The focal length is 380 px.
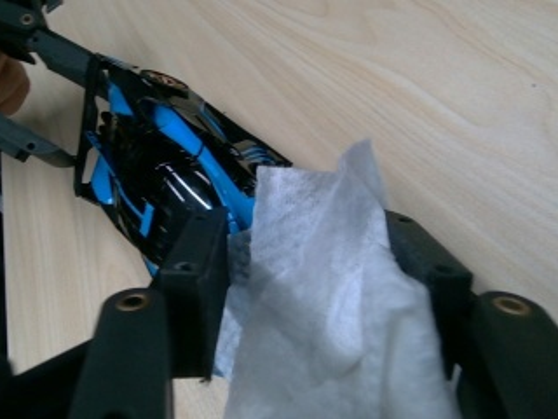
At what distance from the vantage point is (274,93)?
0.195 meters

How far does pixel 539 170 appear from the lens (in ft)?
0.419

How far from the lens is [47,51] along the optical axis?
165 mm

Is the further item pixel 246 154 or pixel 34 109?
pixel 34 109

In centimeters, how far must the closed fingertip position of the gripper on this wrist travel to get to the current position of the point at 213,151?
3.8

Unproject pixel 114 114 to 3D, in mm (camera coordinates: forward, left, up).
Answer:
(151, 67, 39)

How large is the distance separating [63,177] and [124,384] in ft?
0.740

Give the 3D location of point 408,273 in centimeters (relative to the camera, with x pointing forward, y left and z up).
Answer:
(7.8, -2.6, -1.3)

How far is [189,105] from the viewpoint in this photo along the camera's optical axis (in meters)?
0.146

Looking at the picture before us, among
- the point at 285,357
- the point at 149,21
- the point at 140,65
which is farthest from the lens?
the point at 149,21

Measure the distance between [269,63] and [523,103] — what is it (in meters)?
0.123

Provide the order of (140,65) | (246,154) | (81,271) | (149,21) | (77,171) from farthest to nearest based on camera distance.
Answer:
(149,21) > (140,65) > (81,271) > (77,171) > (246,154)

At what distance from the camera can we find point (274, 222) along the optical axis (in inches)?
3.82

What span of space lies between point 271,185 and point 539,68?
11.9 cm

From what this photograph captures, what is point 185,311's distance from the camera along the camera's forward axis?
6.8 cm

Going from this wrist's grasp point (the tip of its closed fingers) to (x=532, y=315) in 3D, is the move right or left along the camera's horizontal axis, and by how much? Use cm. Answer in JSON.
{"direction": "right", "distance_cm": 3.7}

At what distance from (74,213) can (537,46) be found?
0.236 meters

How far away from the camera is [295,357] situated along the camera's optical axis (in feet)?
0.267

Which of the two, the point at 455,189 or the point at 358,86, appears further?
the point at 358,86

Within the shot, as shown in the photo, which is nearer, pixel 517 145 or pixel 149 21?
pixel 517 145

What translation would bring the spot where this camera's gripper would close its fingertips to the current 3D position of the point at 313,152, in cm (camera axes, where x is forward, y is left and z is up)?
(5.4, -1.1, 3.1)

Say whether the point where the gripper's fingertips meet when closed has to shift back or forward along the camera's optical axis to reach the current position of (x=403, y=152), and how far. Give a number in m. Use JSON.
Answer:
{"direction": "forward", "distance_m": 0.037}

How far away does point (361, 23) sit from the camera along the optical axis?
0.195 m

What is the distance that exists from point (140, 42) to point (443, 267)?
0.283 metres

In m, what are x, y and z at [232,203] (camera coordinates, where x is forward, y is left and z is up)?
(0.113, 0.014, 0.002)

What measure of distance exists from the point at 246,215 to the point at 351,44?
125 mm

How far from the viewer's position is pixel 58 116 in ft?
0.906
